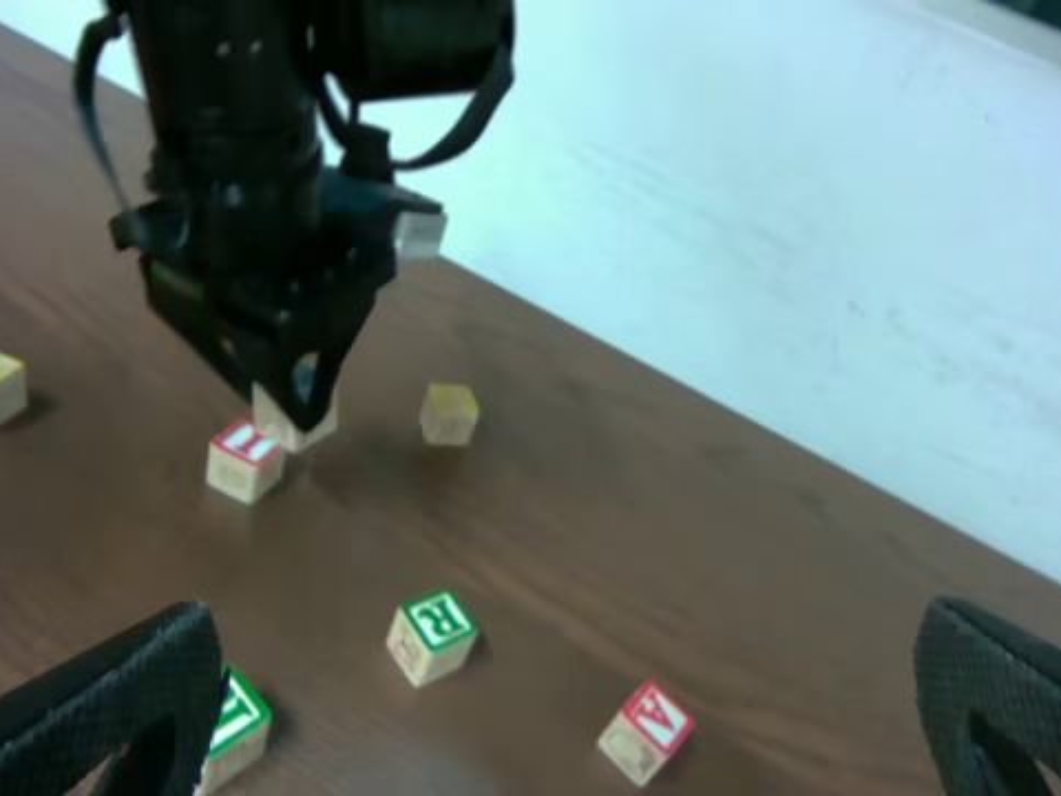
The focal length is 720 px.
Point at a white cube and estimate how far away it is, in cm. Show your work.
Location: (246, 454)
Edge pixels: (212, 440), (273, 485)
Span in the image = sqrt((273 - 212)^2 + (485 - 440)^2) = 76 px
Real span ≈ 4.1 cm
Distance = focal length * real span / span in the image = 720 * 4.1 / 76 = 38.8 cm
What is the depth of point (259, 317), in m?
0.26
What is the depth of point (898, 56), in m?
0.55
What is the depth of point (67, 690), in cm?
7.1
